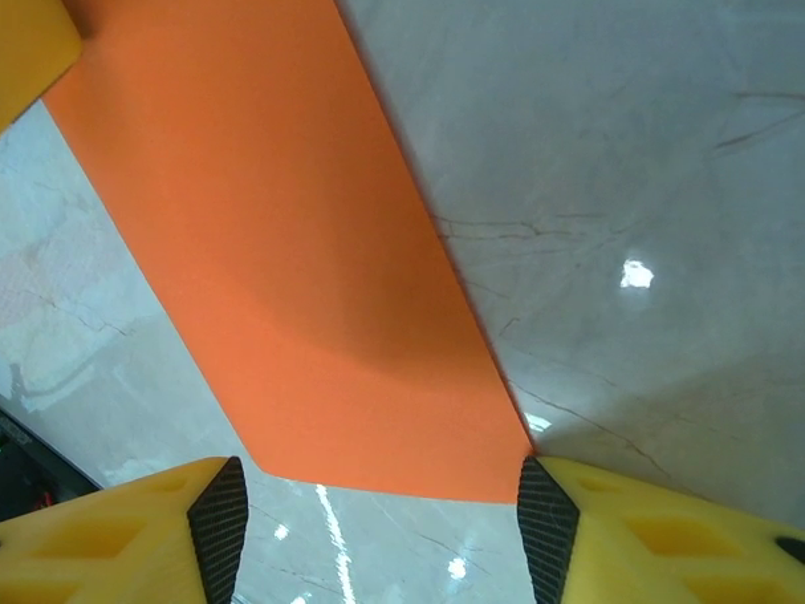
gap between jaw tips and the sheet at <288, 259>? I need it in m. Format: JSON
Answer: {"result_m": 0.046}
